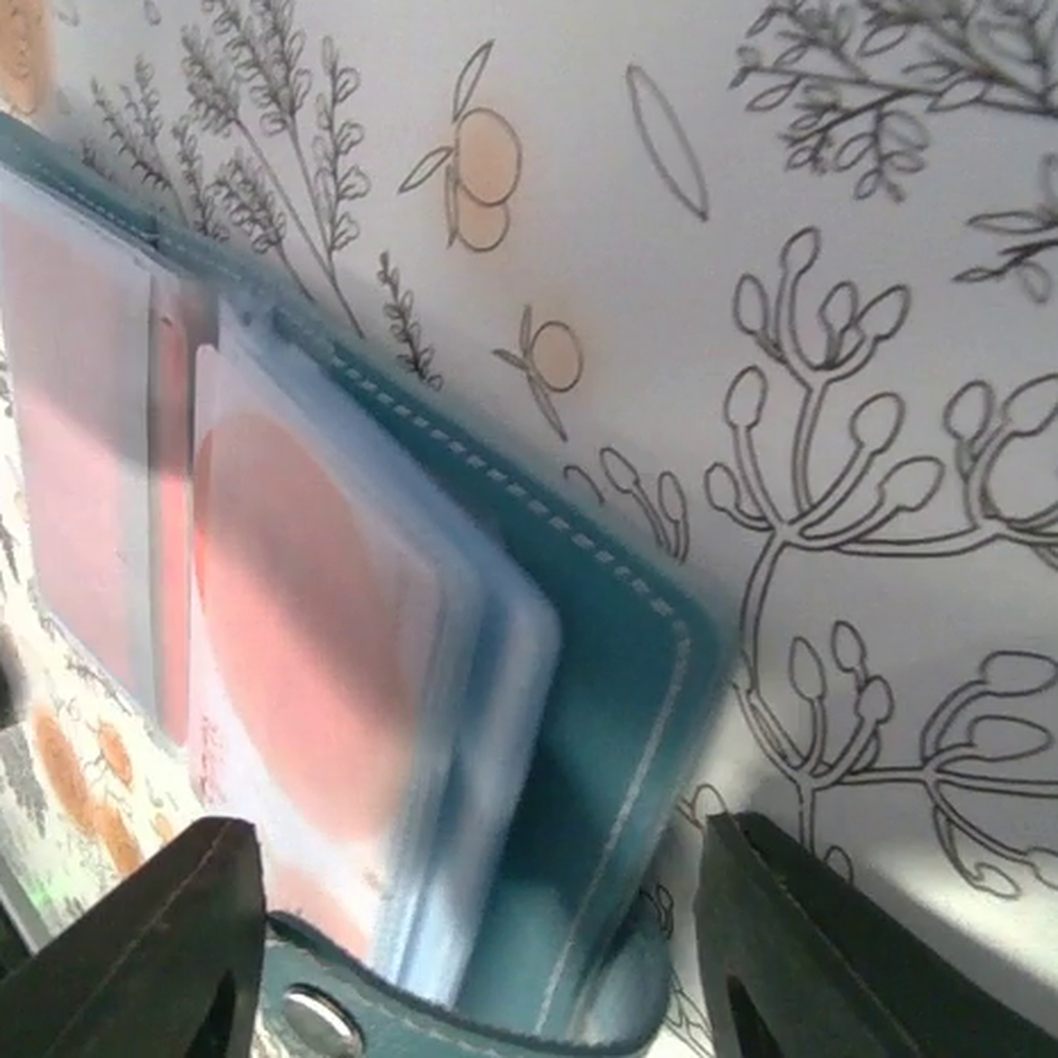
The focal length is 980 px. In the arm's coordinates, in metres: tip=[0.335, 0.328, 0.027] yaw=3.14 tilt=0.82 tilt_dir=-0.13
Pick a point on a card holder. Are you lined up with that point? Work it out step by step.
Card holder: pixel (565, 979)
Going straight down, the gripper lands at: (531, 844)
Error right in the picture ≈ 0.005 m
Error up in the picture ≈ -0.015 m
Picture right, in the arm's axes = (cos(yaw), sin(yaw)) = (cos(3.14), sin(3.14)) = (-1.000, 0.002)
Picture up, in the arm's axes = (-sin(yaw), cos(yaw)) = (-0.002, -1.000)
Move = error right × picture right + error up × picture up = 0.005 × (-1.000, 0.002) + (-0.015) × (-0.002, -1.000) = (-0.005, 0.015) m
Target = tip + move = (0.335, 0.328) + (-0.005, 0.015) = (0.330, 0.343) m
Distance to move = √((-0.005)² + 0.015²) = 0.016 m
Lined up (within 0.02 m)? 0.016 < 0.02, so yes
